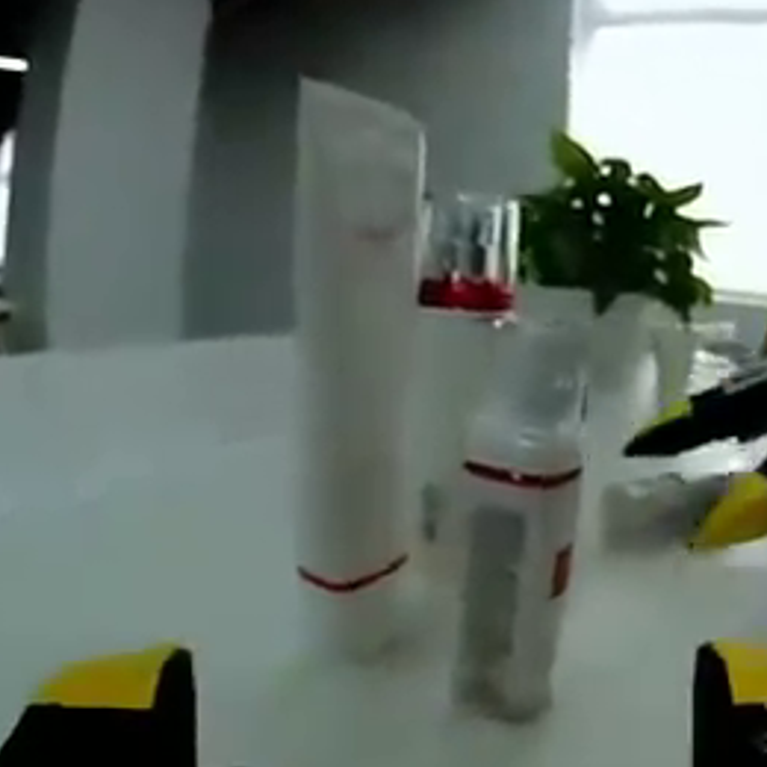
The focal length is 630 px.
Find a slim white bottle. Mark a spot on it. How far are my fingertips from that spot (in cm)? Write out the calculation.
Where the fingertips would meet: pixel (416, 610), depth ≈ 12.4 cm
Slim white bottle: pixel (520, 491), depth ≈ 16.2 cm
Ahead = object depth − fingertip depth = 16.2 − 12.4 = 3.8 cm
Right of the fingertips ≈ 2.7 cm
Down from the fingertips ≈ -1.8 cm
Straight-line distance = √(ahead² + right² + down²) = √(3.8² + 2.7² + (-1.8)²) = 5.0 cm
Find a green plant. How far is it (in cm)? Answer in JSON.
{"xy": [612, 234], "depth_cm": 88.7}
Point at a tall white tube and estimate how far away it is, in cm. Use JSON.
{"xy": [361, 146], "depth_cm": 18.5}
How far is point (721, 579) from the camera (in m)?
0.272
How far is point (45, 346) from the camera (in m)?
2.229
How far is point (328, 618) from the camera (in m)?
0.198
